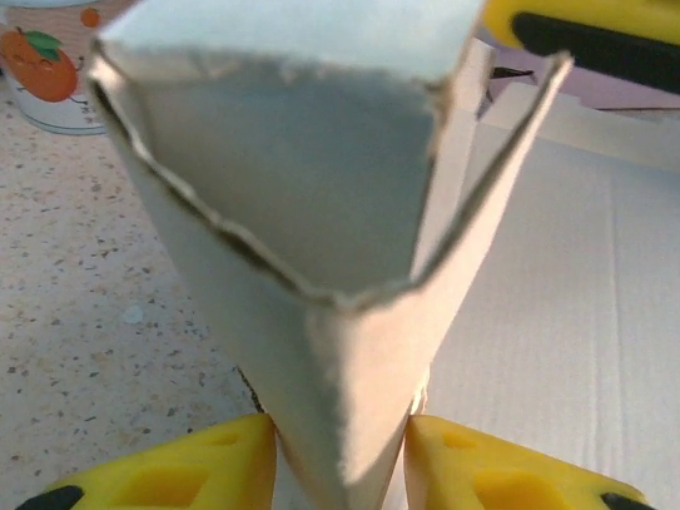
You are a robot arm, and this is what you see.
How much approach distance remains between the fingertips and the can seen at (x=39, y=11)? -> 0.143 m
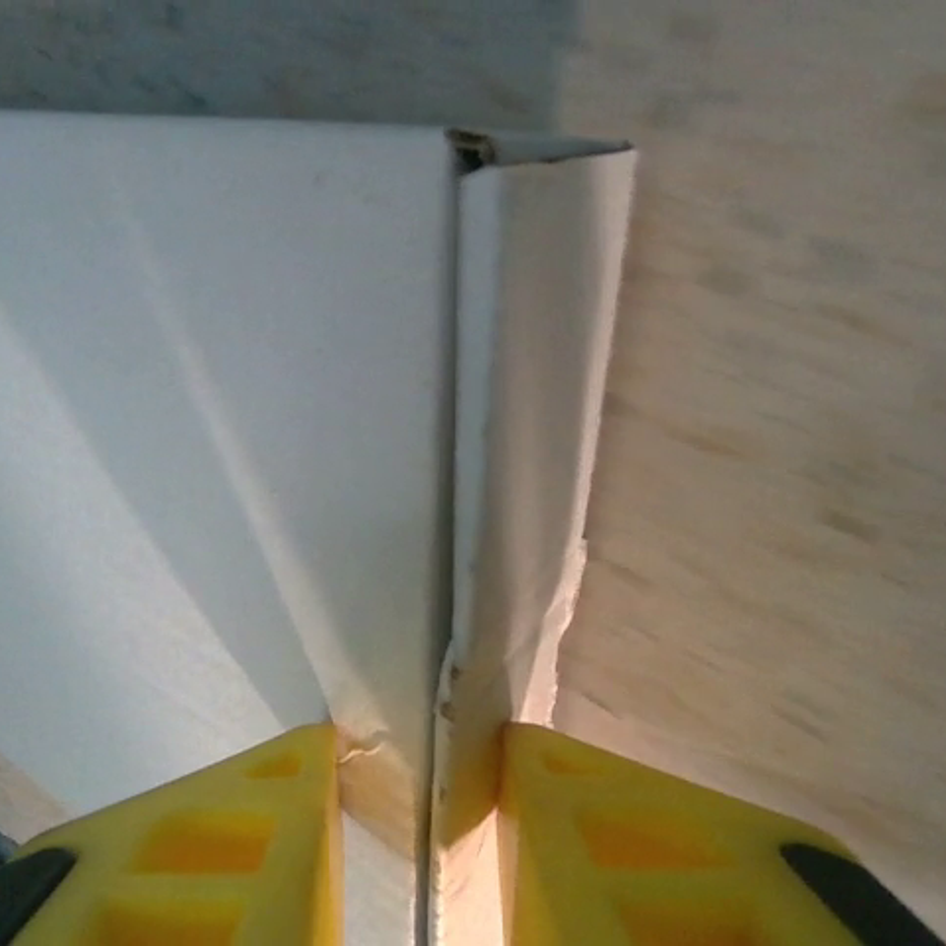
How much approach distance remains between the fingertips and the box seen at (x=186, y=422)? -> 0.013 m
